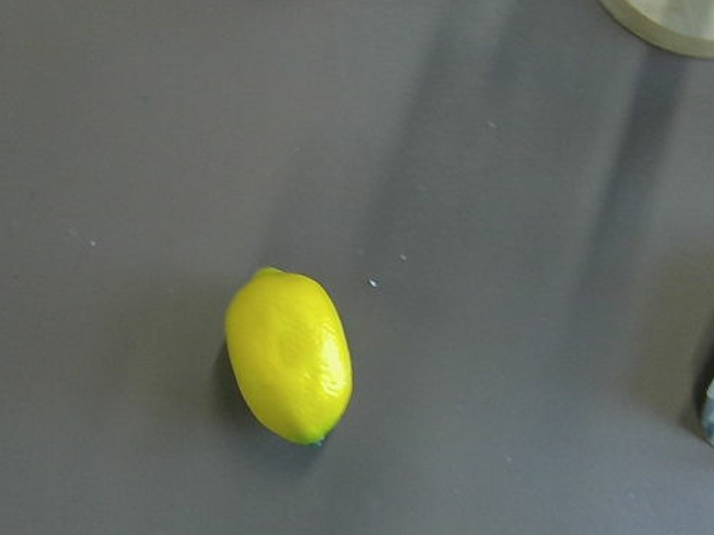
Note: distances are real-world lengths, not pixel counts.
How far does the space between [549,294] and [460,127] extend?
0.366 ft

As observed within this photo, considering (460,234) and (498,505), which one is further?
(460,234)

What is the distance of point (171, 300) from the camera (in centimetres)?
38.9

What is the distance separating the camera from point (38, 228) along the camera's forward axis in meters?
0.395

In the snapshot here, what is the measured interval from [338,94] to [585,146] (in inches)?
5.92

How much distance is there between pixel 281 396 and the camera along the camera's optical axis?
0.329 metres

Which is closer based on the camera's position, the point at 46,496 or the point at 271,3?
the point at 46,496

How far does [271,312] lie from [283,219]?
0.082 meters

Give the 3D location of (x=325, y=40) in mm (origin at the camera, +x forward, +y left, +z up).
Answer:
(419, 20, 141)

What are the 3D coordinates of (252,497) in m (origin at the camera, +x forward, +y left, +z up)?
(0.371, 0.058, -0.128)

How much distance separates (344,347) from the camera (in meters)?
0.347

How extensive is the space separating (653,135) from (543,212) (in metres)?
0.082

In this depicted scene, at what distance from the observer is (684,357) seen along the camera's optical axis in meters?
0.388

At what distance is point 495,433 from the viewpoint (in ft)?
1.246

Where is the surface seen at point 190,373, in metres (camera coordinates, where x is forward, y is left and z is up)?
(0.382, 0.095, -0.061)

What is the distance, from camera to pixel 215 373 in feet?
1.254

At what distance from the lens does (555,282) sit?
39.5 centimetres

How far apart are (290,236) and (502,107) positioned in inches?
5.88

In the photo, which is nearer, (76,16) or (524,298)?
(524,298)

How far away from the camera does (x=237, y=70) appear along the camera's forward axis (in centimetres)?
41.4

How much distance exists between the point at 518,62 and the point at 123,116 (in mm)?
243
